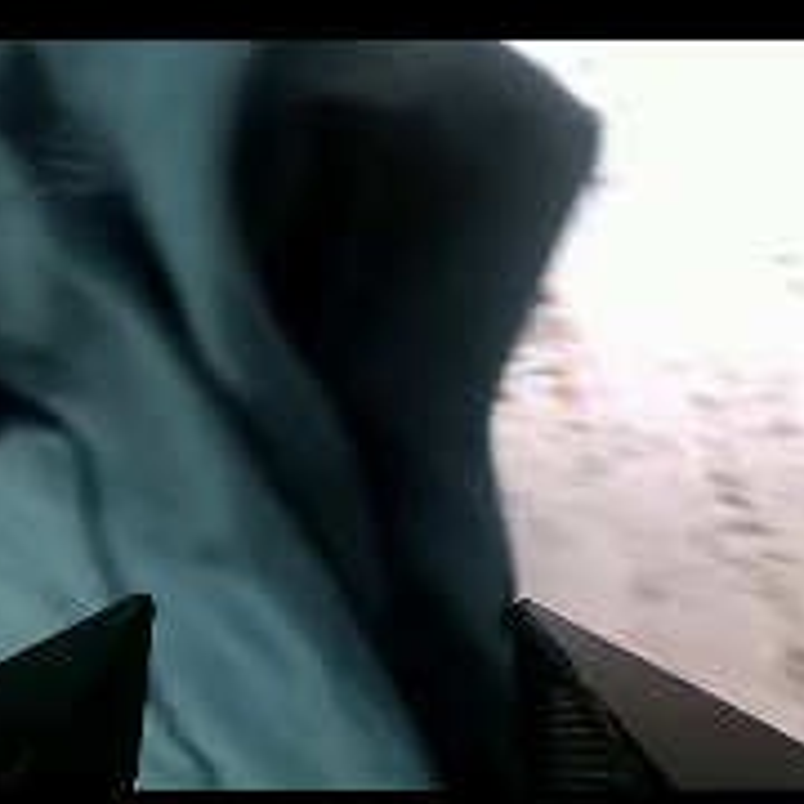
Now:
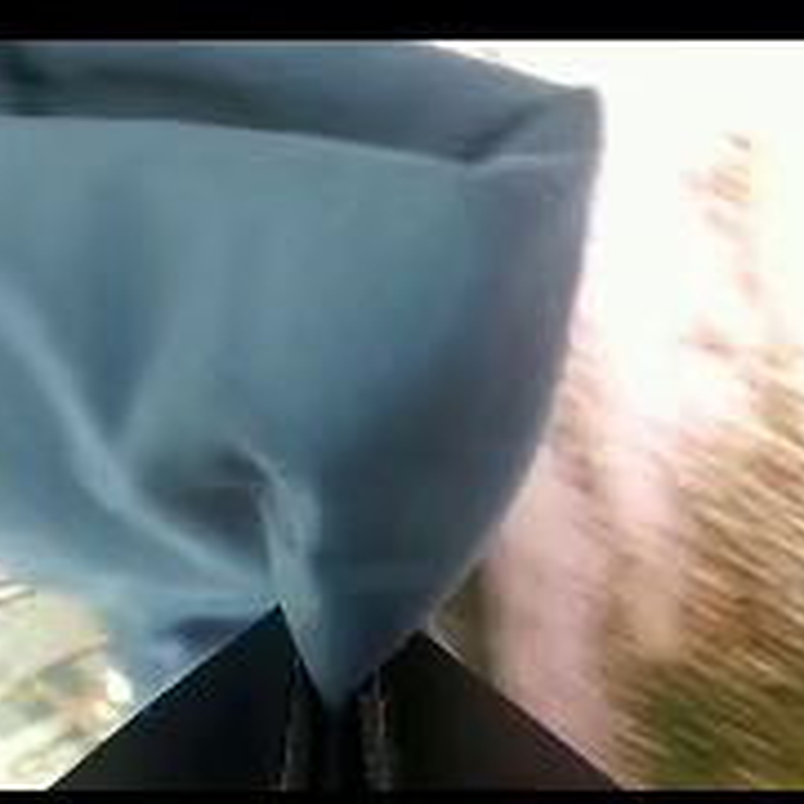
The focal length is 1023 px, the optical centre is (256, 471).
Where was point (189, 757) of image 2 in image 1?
on the gripper
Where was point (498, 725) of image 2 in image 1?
on the gripper
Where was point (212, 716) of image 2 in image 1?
on the gripper
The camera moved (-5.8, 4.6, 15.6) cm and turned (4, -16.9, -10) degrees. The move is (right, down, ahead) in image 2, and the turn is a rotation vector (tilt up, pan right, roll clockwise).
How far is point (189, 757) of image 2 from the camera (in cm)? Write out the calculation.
Same point in image 1: it moves with the camera, so can't triangulate
Estimated depth ≈ 10.8 cm
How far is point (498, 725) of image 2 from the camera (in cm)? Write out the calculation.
Same point in image 1: it moves with the camera, so can't triangulate
Estimated depth ≈ 11.6 cm
